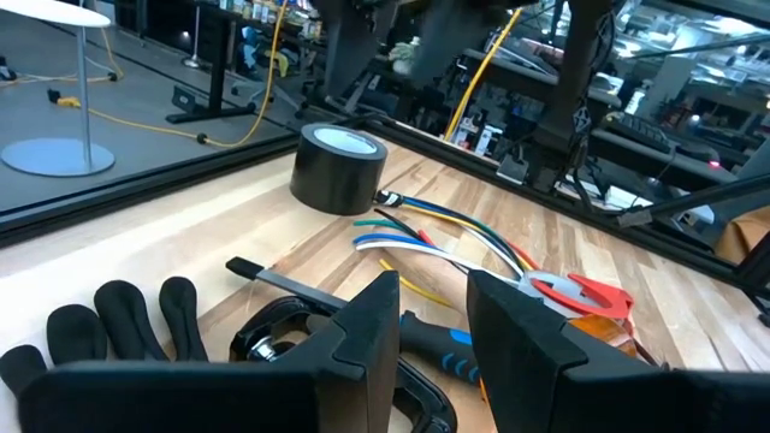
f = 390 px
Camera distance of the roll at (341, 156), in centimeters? approximately 42.2 centimeters
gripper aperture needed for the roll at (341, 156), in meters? approximately 0.098 meters
